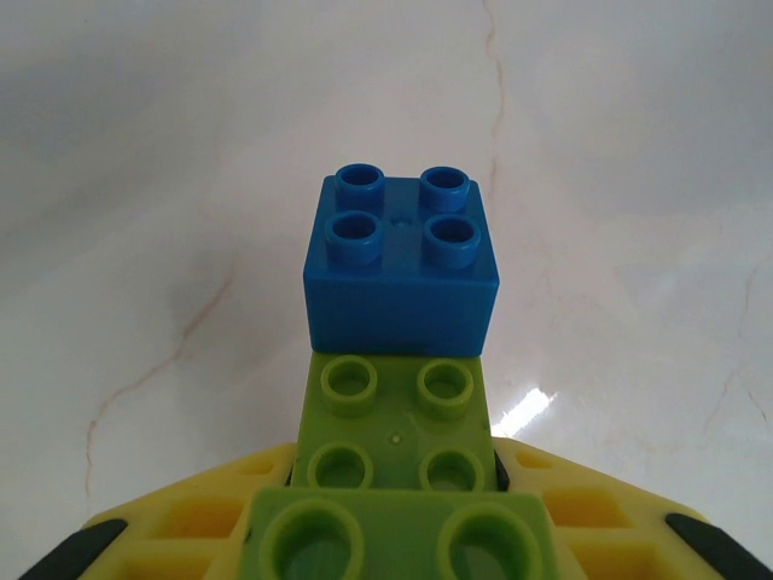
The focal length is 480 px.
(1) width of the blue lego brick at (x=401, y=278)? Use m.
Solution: About 0.03 metres across.
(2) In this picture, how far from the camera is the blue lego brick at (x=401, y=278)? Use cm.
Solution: 7 centimetres, roughly.
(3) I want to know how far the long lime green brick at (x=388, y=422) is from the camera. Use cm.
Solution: The long lime green brick at (x=388, y=422) sits about 8 centimetres away.
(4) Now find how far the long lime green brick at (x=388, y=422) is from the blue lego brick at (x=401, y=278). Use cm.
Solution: About 2 centimetres.
